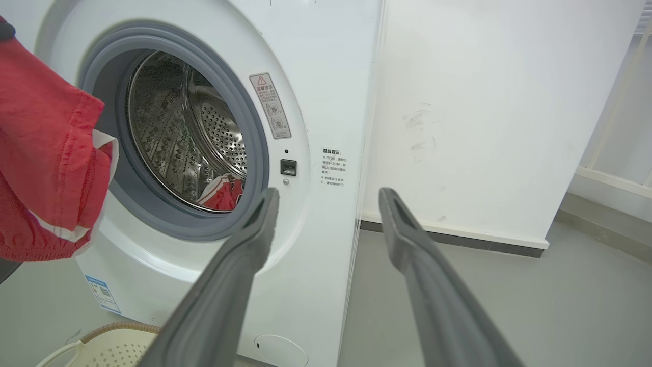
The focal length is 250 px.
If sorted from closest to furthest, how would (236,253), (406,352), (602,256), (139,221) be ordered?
(236,253) < (139,221) < (406,352) < (602,256)

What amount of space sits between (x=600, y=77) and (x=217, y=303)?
107.8cm

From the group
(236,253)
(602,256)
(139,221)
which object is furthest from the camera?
(602,256)

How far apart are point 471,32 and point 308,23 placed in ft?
2.236

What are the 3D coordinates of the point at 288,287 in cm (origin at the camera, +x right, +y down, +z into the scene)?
(-6.0, 17.6, 41.2)

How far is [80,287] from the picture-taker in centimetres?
69.2

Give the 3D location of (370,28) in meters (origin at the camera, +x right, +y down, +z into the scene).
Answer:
(0.045, -0.148, 0.244)

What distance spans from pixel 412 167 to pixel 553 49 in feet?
1.685

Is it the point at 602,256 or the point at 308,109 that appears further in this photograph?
the point at 602,256

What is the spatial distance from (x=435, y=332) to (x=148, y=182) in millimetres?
591

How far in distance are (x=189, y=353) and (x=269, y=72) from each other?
0.981 feet

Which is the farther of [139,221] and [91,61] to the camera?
[139,221]

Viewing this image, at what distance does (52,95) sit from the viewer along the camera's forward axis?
0.195 metres

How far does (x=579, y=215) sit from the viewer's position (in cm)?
111.8

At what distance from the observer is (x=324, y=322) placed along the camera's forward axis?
429mm

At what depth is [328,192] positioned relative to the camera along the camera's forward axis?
32.4 cm

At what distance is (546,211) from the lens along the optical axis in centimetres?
84.9

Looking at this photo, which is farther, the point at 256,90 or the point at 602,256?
the point at 602,256

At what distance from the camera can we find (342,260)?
0.365m

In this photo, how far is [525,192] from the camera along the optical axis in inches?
33.02

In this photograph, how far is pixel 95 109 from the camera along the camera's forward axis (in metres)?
0.221

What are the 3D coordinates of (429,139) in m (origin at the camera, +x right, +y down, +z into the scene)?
(0.355, -0.137, 0.847)

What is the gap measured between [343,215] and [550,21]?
829mm
